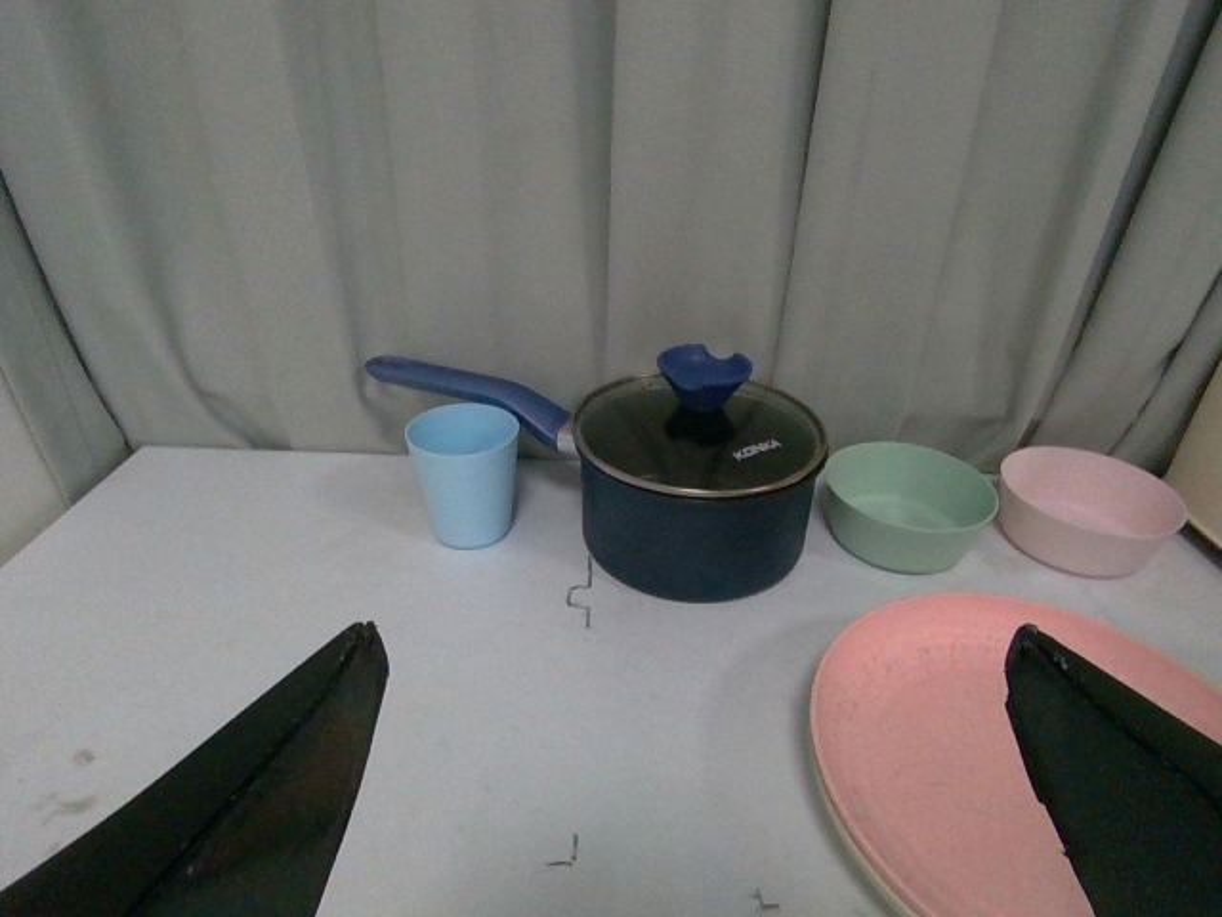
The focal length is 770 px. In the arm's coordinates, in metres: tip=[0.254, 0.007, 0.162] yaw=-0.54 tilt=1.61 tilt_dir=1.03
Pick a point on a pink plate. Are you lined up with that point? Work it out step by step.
Pink plate: pixel (919, 763)
Going straight down, the gripper lands: below the picture
Offset right in the picture ≈ 0.155 m
Offset up in the picture ≈ 0.187 m
Picture right, in the arm's axes = (cos(yaw), sin(yaw)) = (cos(-0.54), sin(-0.54)) = (0.858, -0.514)
Picture up, in the arm's axes = (-sin(yaw), cos(yaw)) = (0.514, 0.858)
Move = offset right * picture right + offset up * picture up = 0.155 * (0.858, -0.514) + 0.187 * (0.514, 0.858) = (0.229, 0.081) m
Target = tip + move = (0.254, 0.007) + (0.229, 0.081) = (0.483, 0.088) m
Distance to move = sqrt(0.229^2 + 0.081^2) = 0.243 m
Lined up (within 0.02 m)? 0.243 >= 0.02, so no
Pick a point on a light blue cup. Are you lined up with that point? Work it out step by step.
Light blue cup: pixel (455, 501)
Going straight down, the gripper lands: below the picture
Offset right in the picture ≈ -0.104 m
Offset up in the picture ≈ 0.362 m
Picture right, in the arm's axes = (cos(yaw), sin(yaw)) = (cos(-0.54), sin(-0.54)) = (0.858, -0.514)
Picture up, in the arm's axes = (-sin(yaw), cos(yaw)) = (0.514, 0.858)
Move = offset right * picture right + offset up * picture up = -0.104 * (0.858, -0.514) + 0.362 * (0.514, 0.858) = (0.097, 0.364) m
Target = tip + move = (0.254, 0.007) + (0.097, 0.364) = (0.351, 0.371) m
Distance to move = sqrt(0.097^2 + 0.364^2) = 0.377 m
Lined up (within 0.02 m)? 0.377 >= 0.02, so no
